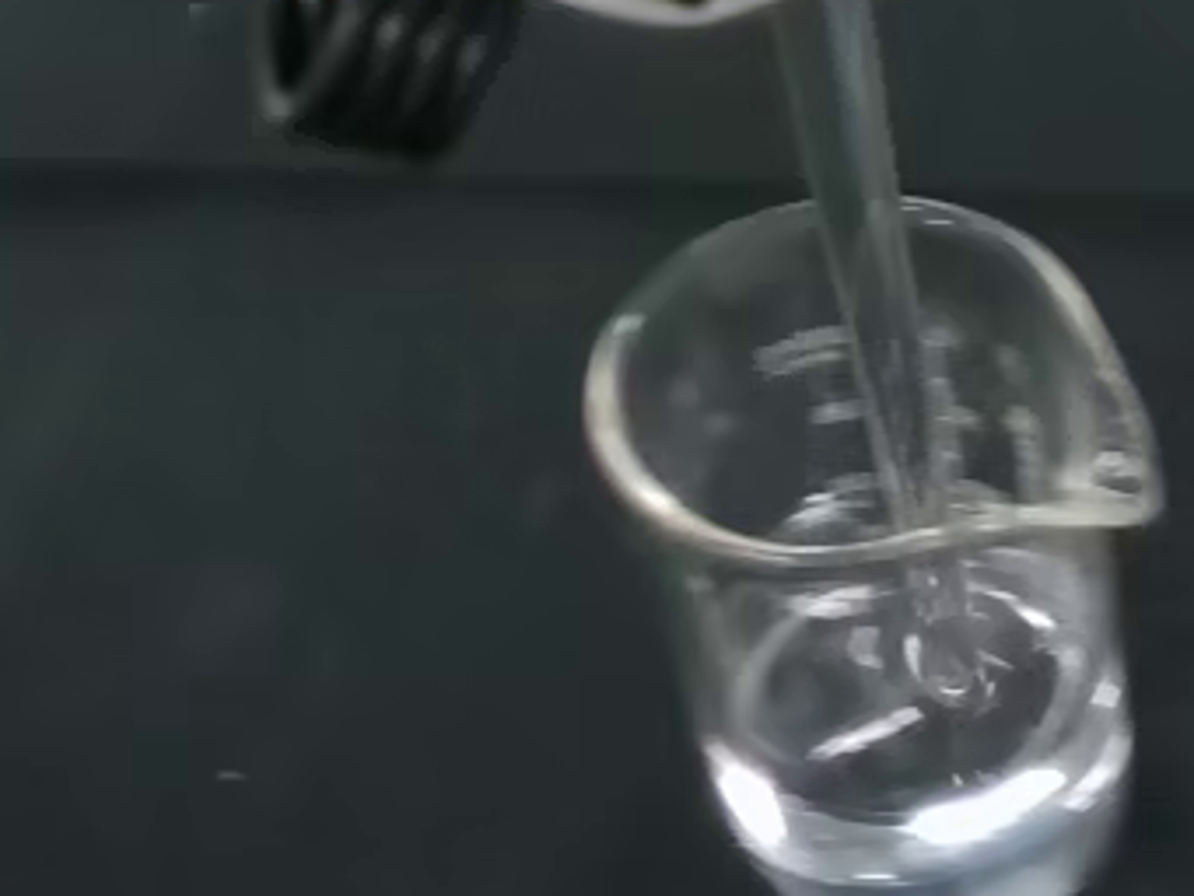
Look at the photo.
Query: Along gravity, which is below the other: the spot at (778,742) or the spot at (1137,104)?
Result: the spot at (1137,104)
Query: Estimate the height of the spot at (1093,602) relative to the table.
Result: about 5.0 cm
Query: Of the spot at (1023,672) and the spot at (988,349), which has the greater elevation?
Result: the spot at (988,349)
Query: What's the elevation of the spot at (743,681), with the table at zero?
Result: about 5.0 cm
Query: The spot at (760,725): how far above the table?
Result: about 3.7 cm
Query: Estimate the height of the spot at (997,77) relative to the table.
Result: about 0.0 cm
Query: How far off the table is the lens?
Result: about 30.3 cm
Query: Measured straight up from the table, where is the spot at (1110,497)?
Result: about 8.8 cm
